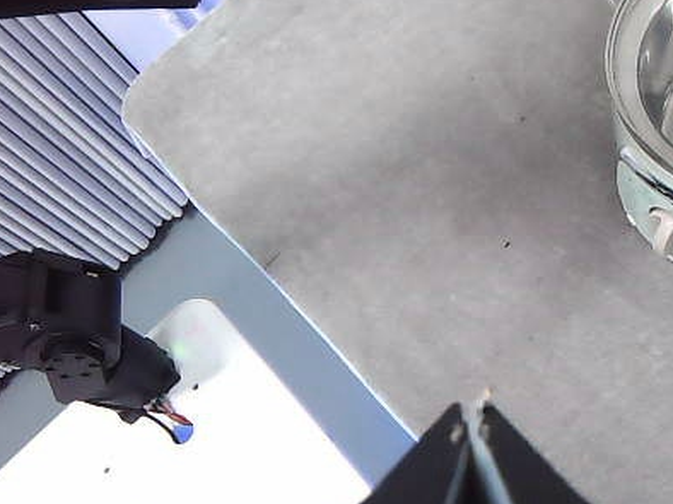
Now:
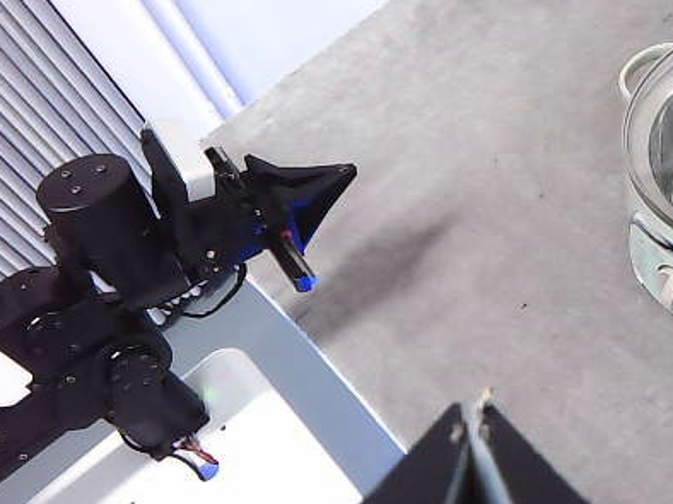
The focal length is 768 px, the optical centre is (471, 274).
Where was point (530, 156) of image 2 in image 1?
[509, 72]
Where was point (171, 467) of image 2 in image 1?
[144, 429]
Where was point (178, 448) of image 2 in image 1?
[149, 410]
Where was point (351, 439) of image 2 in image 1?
[329, 396]
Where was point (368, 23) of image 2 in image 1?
out of view
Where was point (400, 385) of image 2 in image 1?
[378, 336]
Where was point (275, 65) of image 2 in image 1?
out of view
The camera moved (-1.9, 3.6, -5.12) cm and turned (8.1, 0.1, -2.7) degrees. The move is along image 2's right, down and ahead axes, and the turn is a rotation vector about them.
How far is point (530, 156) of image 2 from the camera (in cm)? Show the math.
In image 1: (509, 72)
Lens distortion: small
Without the rotation = (509, 72) rotated by (-8.1, -0.1, 2.7) degrees = (513, 187)
Disparity in y = 187 - 156 = 31 px
Pixels from centre = 187 - 274 = -87 px
Depth = (focal length · move down - pixels from centre · move ahead) / disparity = (768 · 3.6 - (-87) · (-5.12)) / 31 = (2764.8 - 445.44) / 31 = 2319.36 / 31 = 74.8 cm
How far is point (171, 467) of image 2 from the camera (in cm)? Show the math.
In image 1: (144, 429)
Lens distortion: small
Without the rotation = (144, 429) rotated by (-8.1, -0.1, 2.7) degrees = (120, 530)
Disparity in y = 530 - 467 = 63 px
Pixels from centre = 530 - 274 = 256 px
Depth = (focal length · move down - pixels from centre · move ahead) / disparity = (768 · 3.6 - 256 · (-5.12)) / 63 = (2764.8 - (-1310.72)) / 63 = 4075.52 / 63 = 64.7 cm
